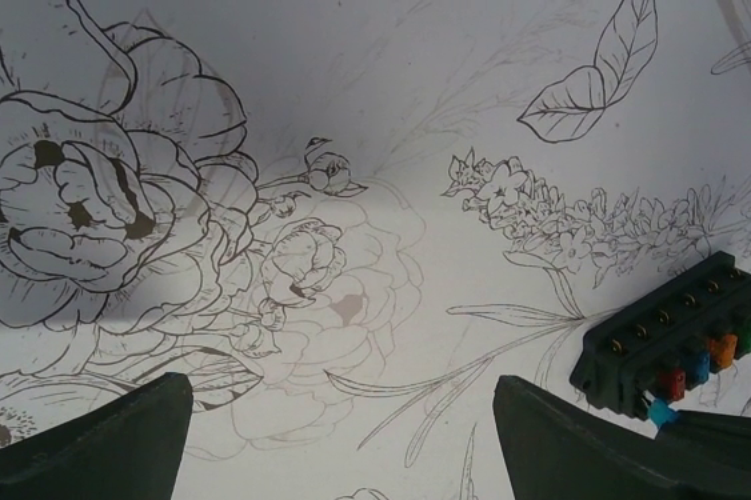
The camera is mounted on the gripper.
What distance separates the box at (674,352) from the camera in inches? Round it. Digits only.

10

which way to nudge the arm for the box at (674,352), left or right

right

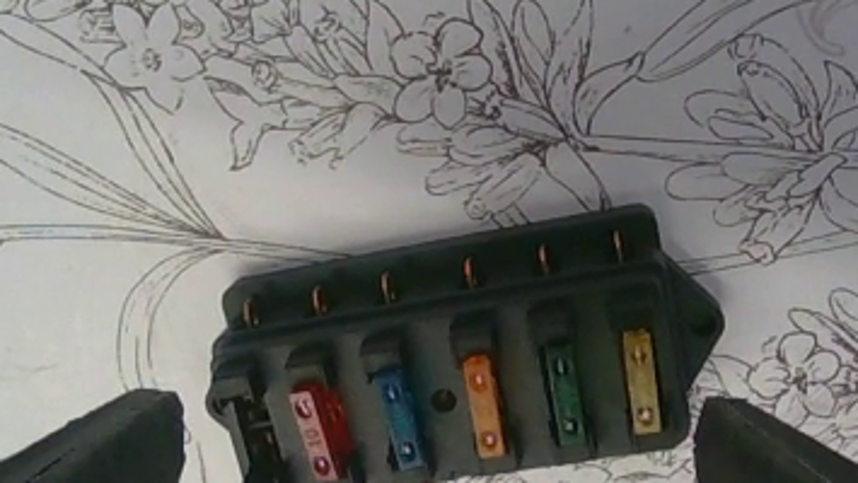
What distance separates the fuse box at (458,385) from the camera in inches? Round it. Digits only.

7

